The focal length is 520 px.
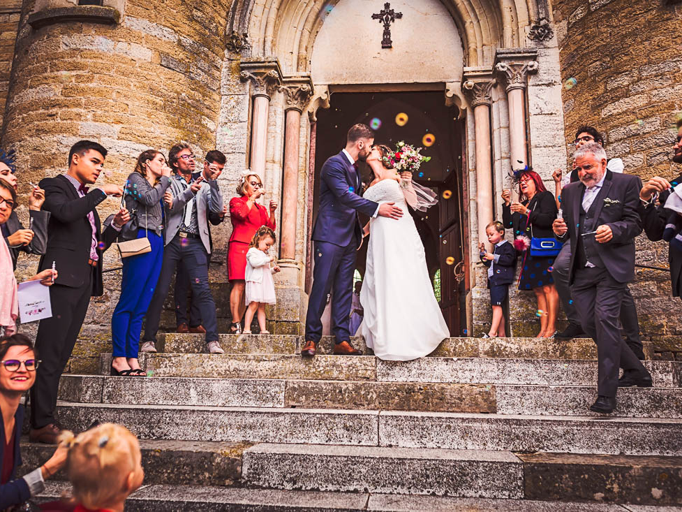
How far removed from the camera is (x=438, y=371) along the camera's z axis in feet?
12.7

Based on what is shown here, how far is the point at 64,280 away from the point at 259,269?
2407 millimetres

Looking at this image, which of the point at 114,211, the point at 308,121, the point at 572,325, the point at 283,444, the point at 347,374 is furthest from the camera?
the point at 308,121

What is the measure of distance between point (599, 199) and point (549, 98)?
384 centimetres

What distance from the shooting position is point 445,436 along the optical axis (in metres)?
2.92

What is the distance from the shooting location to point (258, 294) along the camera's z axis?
539 centimetres

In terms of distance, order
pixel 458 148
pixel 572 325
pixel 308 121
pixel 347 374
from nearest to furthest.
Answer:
1. pixel 347 374
2. pixel 572 325
3. pixel 308 121
4. pixel 458 148

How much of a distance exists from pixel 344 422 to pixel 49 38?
20.1 ft

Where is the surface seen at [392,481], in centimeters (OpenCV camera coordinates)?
(25, 109, 252)

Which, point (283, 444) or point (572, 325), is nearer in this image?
point (283, 444)

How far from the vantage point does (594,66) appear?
648 cm

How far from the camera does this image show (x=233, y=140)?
7142 mm

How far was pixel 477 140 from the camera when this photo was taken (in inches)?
280

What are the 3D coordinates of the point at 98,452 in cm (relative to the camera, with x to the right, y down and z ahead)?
(-63, 51, 136)

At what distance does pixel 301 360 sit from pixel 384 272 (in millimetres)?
963

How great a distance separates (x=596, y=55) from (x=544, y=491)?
5.84 metres

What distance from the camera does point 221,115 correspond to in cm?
725

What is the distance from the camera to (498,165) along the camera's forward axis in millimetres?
6844

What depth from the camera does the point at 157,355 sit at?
13.9 ft

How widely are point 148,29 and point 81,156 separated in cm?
391

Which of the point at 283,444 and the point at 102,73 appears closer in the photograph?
the point at 283,444

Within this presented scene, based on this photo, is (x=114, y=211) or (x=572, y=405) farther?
(x=114, y=211)

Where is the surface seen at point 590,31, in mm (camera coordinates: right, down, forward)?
(3134, -2827, 6569)
